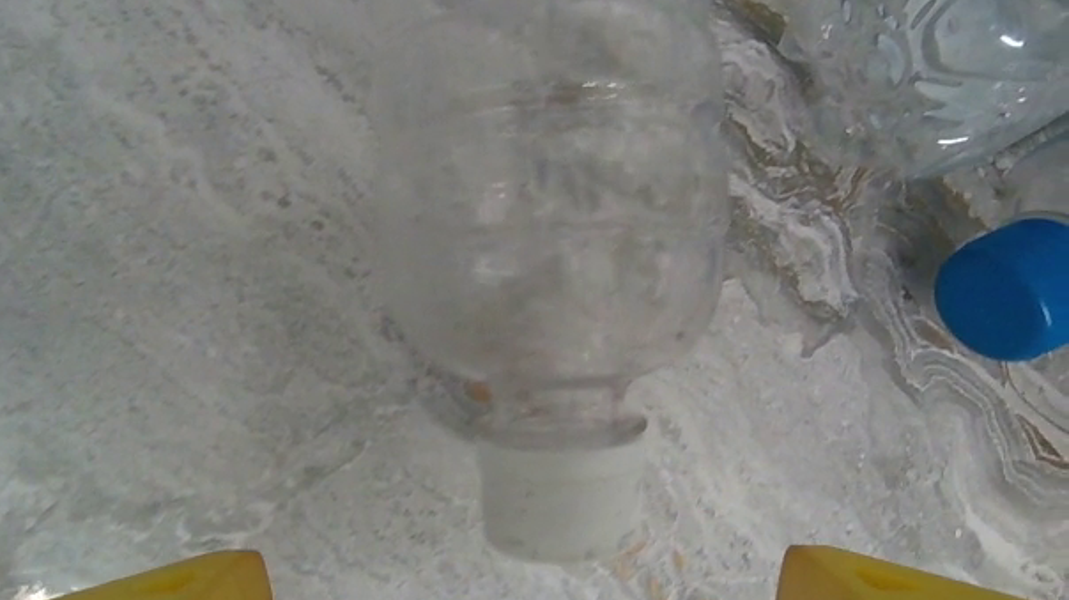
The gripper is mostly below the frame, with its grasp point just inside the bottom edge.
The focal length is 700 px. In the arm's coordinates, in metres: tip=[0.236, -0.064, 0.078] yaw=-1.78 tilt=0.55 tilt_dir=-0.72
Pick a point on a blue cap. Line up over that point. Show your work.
Blue cap: at (1004, 285)
Going straight down, the gripper lands at: (436, 491)
Gap right in the image ≈ 0.122 m
Gap up in the image ≈ 0.045 m
Image right, in the arm's axes = (cos(yaw), sin(yaw)) = (cos(-1.78), sin(-1.78)) = (-0.208, -0.978)
Image up, in the arm's axes = (-sin(yaw), cos(yaw)) = (0.978, -0.208)
Move = gap right × image right + gap up × image up = 0.122 × (-0.208, -0.978) + 0.045 × (0.978, -0.208) = (0.019, -0.129) m
Target = tip + move = (0.236, -0.064) + (0.019, -0.129) = (0.255, -0.193) m
Length of the move = √(0.019² + (-0.129)²) = 0.130 m
Already lined up (within 0.02 m)? 0.130 ≥ 0.02, so no
